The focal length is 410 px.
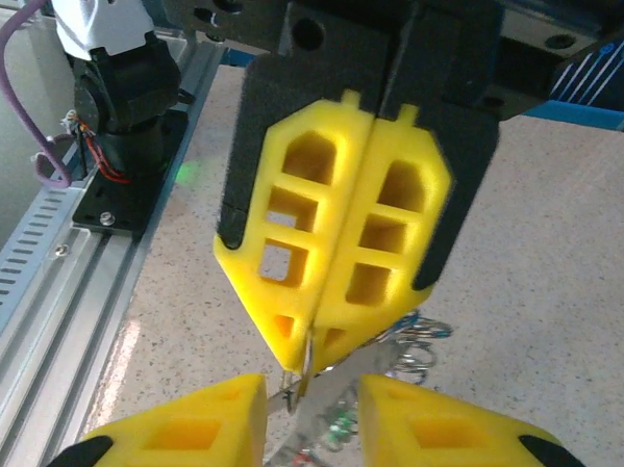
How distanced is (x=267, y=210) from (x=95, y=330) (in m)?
0.32

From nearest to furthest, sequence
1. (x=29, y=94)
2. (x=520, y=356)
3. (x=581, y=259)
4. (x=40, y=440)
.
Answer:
(x=40, y=440)
(x=520, y=356)
(x=581, y=259)
(x=29, y=94)

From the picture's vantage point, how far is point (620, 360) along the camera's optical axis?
40.2cm

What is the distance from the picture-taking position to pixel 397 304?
0.304ft

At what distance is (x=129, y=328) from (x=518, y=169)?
1.727 feet

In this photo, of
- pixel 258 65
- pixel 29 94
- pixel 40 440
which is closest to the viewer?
pixel 258 65

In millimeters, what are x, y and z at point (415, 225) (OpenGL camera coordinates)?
(22, 2, -87)

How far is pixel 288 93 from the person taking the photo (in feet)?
0.25

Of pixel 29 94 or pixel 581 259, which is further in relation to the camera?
pixel 29 94

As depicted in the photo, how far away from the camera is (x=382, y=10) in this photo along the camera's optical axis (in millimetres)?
78

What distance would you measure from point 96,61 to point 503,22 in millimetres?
332

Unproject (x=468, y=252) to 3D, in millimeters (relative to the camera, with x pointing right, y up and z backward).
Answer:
(175, -21, -460)

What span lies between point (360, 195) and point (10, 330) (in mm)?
368

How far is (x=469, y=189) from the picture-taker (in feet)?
0.28

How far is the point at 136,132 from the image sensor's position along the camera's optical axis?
39.4 cm

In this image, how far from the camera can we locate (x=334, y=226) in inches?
3.32

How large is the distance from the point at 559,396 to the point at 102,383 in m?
0.40

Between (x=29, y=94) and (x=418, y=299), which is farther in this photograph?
(x=29, y=94)

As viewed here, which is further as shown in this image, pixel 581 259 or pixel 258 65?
pixel 581 259

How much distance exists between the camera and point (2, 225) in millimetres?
392

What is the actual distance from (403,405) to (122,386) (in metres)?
0.31

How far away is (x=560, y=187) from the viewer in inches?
21.98

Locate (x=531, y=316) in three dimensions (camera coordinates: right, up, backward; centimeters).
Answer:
(22.6, -8.6, -41.8)
